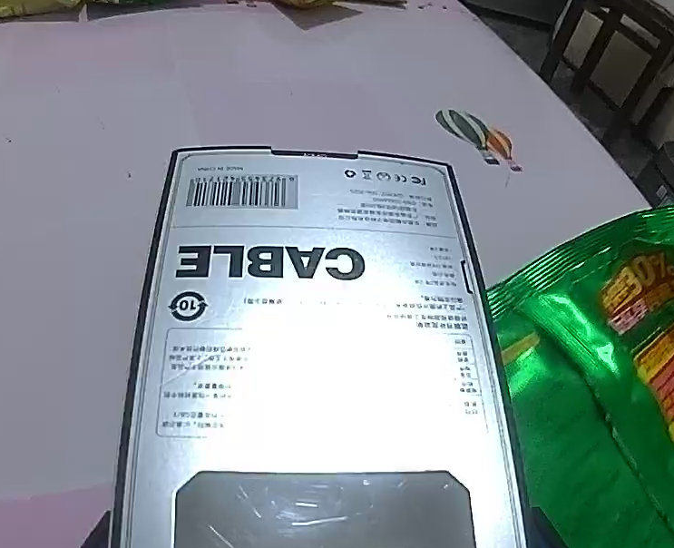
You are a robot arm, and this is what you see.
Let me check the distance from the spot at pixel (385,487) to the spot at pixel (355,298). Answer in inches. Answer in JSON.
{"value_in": 1.6}
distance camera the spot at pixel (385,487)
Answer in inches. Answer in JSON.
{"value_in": 3.6}
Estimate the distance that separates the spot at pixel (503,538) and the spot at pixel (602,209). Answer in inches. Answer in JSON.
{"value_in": 9.4}
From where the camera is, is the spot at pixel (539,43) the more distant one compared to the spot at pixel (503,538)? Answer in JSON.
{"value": true}
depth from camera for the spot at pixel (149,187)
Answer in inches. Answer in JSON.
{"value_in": 8.3}
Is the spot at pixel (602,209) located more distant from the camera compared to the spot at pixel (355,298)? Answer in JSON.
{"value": true}
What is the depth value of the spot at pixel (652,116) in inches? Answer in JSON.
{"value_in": 58.1}
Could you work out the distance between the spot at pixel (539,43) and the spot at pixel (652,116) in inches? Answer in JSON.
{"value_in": 22.1}
